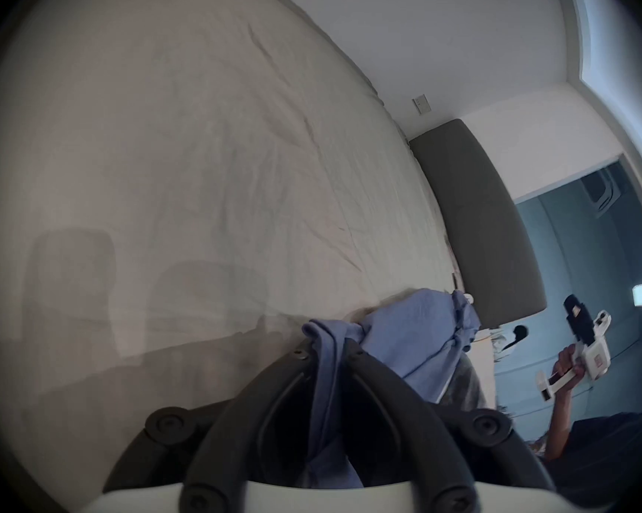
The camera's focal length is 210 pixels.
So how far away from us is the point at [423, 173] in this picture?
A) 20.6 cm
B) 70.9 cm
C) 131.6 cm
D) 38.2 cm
C

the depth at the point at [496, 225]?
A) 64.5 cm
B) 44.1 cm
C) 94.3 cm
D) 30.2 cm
C

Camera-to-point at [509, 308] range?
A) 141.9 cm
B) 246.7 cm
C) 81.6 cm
C

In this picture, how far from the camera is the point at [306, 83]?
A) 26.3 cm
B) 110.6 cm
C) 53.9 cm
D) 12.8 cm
A

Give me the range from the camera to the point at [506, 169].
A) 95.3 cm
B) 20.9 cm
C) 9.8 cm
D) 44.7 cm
A

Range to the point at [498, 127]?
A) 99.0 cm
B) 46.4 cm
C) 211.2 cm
A

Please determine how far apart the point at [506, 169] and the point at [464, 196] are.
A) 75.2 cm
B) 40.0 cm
B

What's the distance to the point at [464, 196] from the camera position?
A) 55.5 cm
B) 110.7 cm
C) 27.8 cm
B

